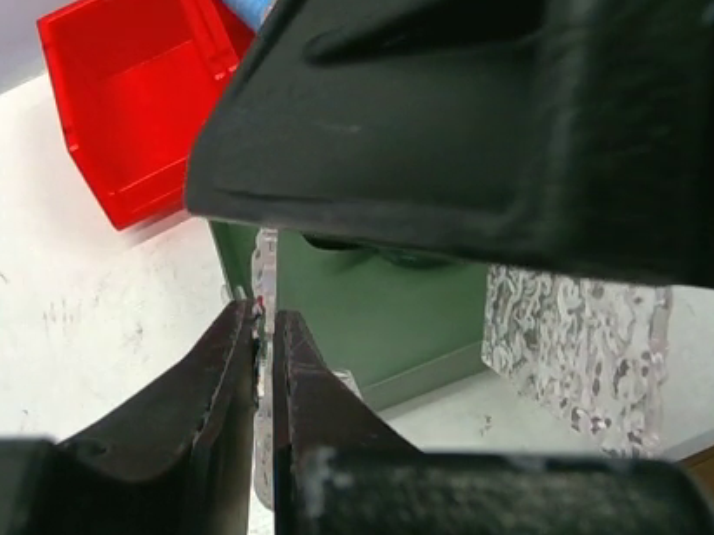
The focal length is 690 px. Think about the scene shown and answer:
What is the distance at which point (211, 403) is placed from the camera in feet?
0.290

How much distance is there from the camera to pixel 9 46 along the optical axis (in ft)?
1.954

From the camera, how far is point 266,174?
0.092 metres

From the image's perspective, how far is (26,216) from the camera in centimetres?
52.2

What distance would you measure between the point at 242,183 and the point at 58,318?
434mm

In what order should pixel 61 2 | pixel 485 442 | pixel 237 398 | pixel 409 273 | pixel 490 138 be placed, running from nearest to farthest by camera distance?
pixel 490 138 → pixel 237 398 → pixel 485 442 → pixel 409 273 → pixel 61 2

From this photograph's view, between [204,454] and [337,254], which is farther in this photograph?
[337,254]

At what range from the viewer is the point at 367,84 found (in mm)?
81

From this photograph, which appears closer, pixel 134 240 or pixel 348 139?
pixel 348 139

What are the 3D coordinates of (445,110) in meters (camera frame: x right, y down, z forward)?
(0.009, -0.016, 0.072)

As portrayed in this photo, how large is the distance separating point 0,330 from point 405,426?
0.303 m

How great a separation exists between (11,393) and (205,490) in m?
0.468

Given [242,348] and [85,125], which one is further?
[85,125]

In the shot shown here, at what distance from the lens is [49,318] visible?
479 millimetres

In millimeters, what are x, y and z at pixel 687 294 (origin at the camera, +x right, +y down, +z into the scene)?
(191, 15, 416)

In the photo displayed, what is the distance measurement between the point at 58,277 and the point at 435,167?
48.2 centimetres

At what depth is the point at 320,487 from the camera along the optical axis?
3.3cm

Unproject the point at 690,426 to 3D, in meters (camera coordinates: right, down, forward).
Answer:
(0.178, 0.085, 0.387)

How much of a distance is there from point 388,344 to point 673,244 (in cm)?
38.0

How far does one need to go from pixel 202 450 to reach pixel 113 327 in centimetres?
42.5

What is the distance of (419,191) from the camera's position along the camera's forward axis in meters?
0.072

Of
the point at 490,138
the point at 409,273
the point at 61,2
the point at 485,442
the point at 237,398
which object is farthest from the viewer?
the point at 61,2

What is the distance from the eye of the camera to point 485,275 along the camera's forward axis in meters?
0.440
